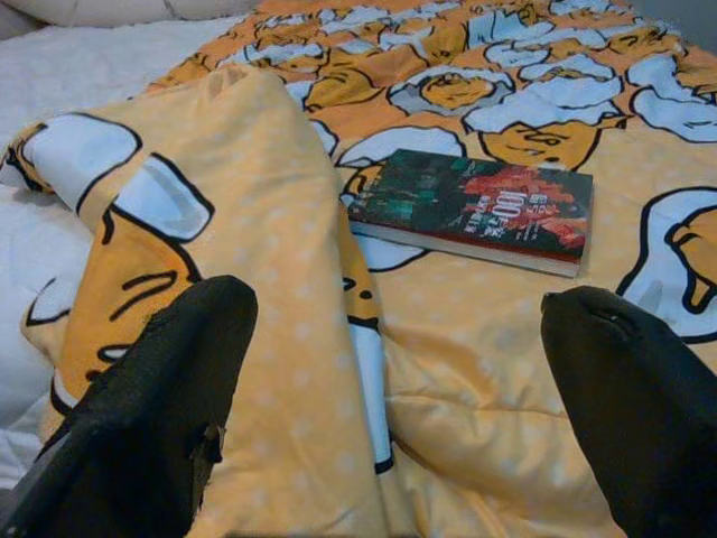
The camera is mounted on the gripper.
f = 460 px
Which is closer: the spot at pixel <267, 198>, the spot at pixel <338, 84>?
That would be the spot at pixel <267, 198>.
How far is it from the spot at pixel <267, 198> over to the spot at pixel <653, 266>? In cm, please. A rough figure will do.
Close to 30 cm.
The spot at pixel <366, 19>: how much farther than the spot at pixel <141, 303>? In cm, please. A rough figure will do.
Just about 74 cm.
